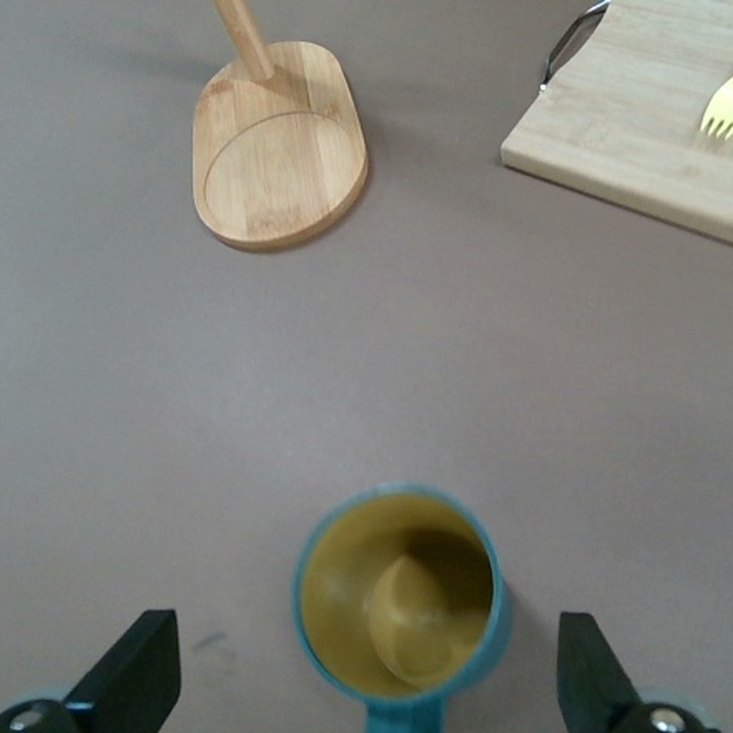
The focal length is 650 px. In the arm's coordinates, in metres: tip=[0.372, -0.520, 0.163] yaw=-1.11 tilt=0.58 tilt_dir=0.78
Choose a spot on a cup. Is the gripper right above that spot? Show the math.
Cup: pixel (401, 607)
Where the gripper would land: (463, 685)
Error right in the image: about -0.029 m
Error up in the image: about 0.038 m
Image right, in the arm's axes = (cos(yaw), sin(yaw)) = (cos(-1.11), sin(-1.11)) = (0.445, -0.896)
Image up, in the arm's axes = (-sin(yaw), cos(yaw)) = (0.896, 0.445)
Move = error right * image right + error up * image up = -0.029 * (0.445, -0.896) + 0.038 * (0.896, 0.445) = (0.021, 0.043) m
Goal = tip + move = (0.372, -0.520) + (0.021, 0.043) = (0.393, -0.477) m
Distance to move = sqrt(0.021^2 + 0.043^2) = 0.048 m
Lined up (within 0.02 m)? 0.048 >= 0.02, so no
